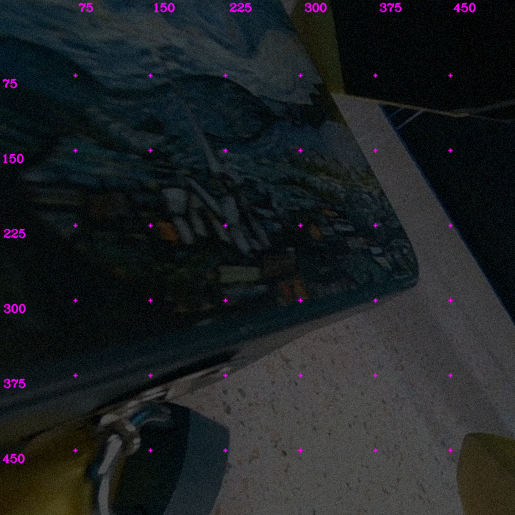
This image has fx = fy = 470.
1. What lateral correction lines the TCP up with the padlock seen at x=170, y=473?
Just about 2.3 centimeters left.
